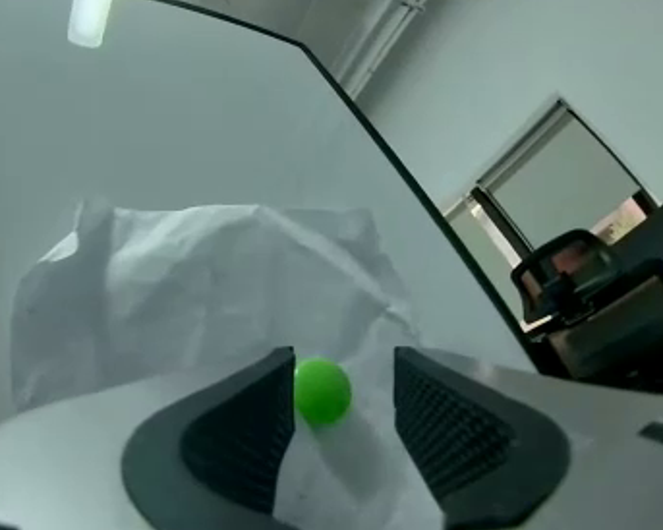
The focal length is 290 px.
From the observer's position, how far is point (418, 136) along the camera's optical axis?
1914 millimetres

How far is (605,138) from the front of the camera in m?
1.046

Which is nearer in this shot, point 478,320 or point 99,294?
point 99,294

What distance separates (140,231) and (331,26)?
269.0cm

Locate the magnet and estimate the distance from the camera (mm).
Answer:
(319, 389), 127 mm

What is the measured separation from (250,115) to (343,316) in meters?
0.189

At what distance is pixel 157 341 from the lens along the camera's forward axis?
10.7 centimetres

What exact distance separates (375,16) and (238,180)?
1.987m

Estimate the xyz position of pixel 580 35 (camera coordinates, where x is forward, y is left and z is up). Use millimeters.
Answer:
(931, -1331, 1144)

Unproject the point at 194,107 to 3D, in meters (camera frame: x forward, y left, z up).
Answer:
(0.196, 0.110, 0.119)

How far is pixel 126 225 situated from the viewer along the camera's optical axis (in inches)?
4.67

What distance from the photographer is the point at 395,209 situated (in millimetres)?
270

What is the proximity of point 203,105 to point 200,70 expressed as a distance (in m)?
0.063

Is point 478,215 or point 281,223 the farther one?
point 478,215

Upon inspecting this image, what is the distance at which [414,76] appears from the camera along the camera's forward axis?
1774 mm

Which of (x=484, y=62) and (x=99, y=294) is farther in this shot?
(x=484, y=62)

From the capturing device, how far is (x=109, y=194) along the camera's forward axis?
0.417 feet

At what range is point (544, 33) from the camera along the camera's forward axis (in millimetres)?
1068
